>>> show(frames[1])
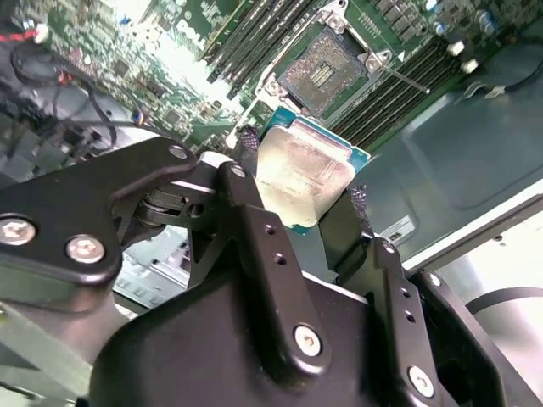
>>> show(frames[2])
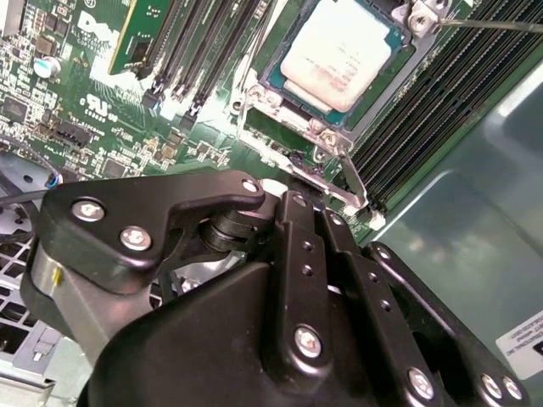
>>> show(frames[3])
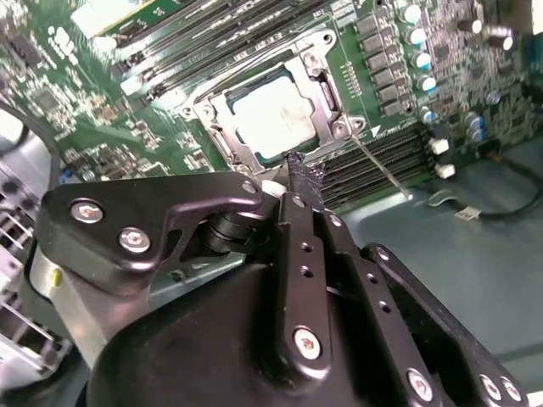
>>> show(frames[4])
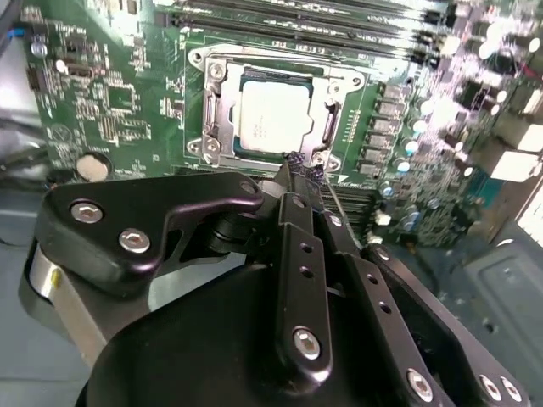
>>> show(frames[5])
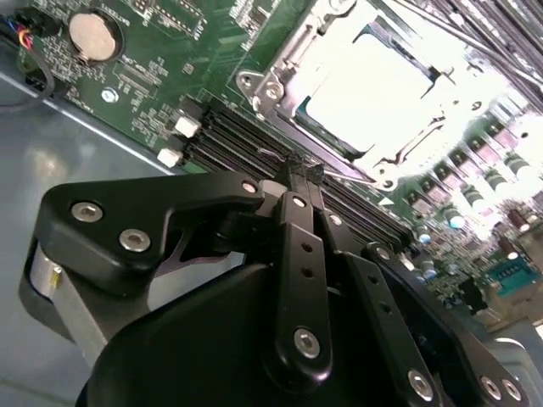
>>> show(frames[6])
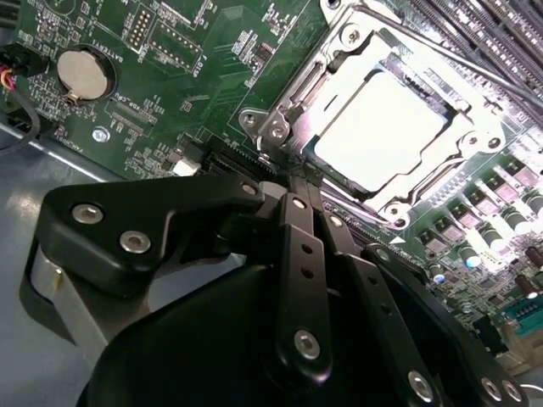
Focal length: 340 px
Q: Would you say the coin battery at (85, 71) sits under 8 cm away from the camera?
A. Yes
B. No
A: B
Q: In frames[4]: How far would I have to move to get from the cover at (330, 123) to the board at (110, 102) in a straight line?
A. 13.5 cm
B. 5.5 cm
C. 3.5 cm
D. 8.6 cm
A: A
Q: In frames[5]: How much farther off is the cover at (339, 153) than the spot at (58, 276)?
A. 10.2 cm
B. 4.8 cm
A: A
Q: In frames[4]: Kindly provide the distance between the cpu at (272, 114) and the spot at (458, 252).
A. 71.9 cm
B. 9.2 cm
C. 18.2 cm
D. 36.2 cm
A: C
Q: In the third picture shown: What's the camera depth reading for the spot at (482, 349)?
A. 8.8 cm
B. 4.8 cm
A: A
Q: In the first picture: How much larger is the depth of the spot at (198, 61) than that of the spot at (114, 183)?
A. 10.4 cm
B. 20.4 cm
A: B
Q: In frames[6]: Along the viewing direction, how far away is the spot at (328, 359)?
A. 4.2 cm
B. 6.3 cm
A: B
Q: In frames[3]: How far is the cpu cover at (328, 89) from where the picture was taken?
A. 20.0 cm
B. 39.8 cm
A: A
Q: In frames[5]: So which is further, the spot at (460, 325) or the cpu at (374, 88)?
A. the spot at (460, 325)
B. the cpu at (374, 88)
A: B
